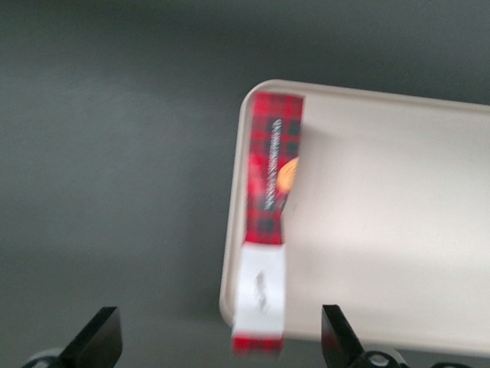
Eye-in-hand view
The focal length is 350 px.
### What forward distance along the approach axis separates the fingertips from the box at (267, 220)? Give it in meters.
0.112 m.

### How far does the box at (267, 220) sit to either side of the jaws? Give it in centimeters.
Right 3.1 cm.

